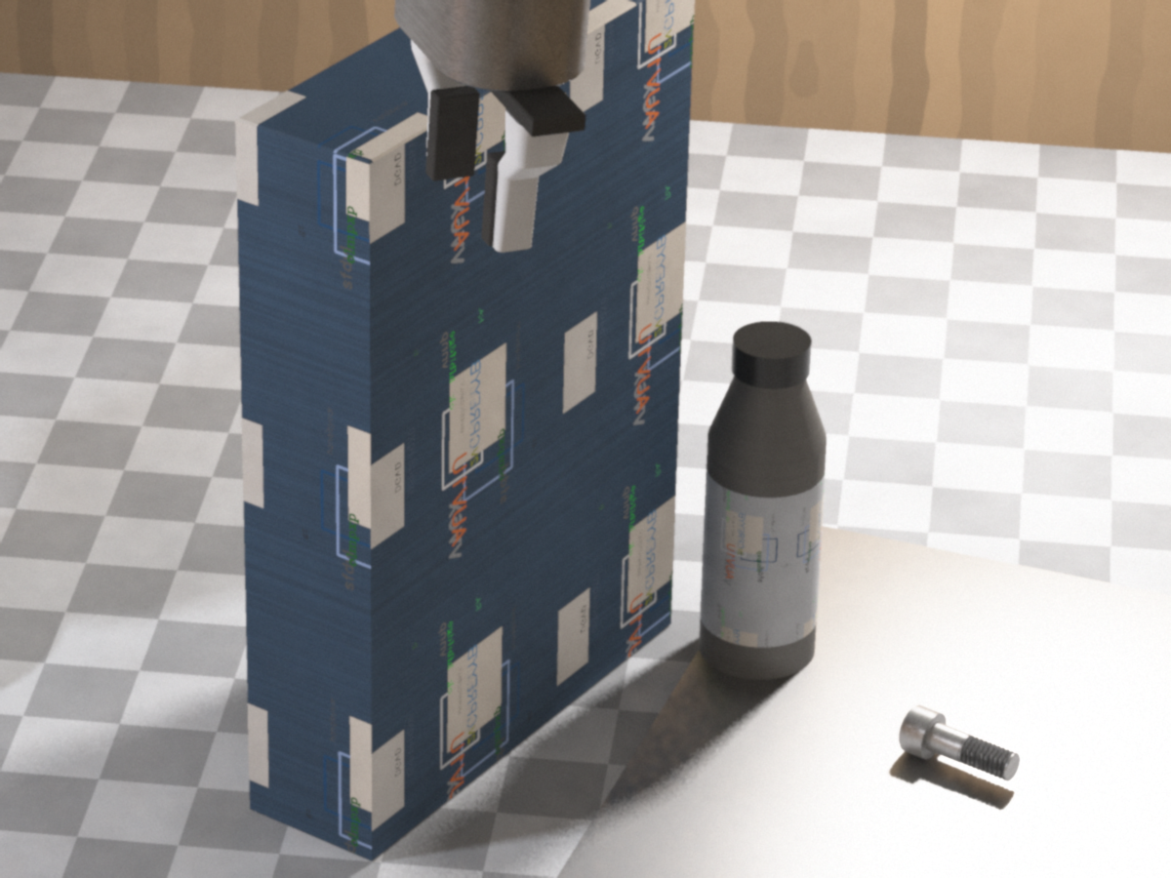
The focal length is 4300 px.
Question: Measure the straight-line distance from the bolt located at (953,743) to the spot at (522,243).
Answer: 0.37 metres

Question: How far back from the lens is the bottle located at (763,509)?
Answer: 1.63 metres

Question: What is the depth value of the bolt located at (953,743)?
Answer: 1.61 metres

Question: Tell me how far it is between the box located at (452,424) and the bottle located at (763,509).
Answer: 0.17 metres

